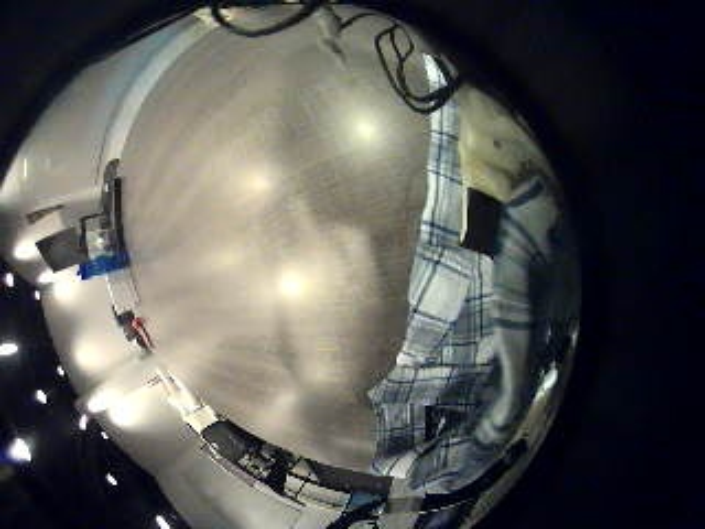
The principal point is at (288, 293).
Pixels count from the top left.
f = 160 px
Operator: Figure out whether the surface at x=250, y=382 or the surface at x=144, y=278 is nearer the camera.
Robot: surface at x=250, y=382
Operator: Figure out whether the surface at x=335, y=236 or the surface at x=144, y=329 is nearer the camera.
Robot: surface at x=335, y=236
Operator: Figure out whether the surface at x=205, y=243 or the surface at x=155, y=177 is nearer the camera.
Robot: surface at x=205, y=243
Operator: Camera-to-surface at x=280, y=250 range? Answer in inches. Digits only.
Robot: 5.4
Operator: Say how far the surface at x=280, y=250 is from the surface at x=144, y=278. Answer in inches. Digits only.
Robot: 19.7
Operator: Tell me how far it is between the surface at x=250, y=382 and the surface at x=205, y=243. Answer in inches. Digits only.
Robot: 8.4
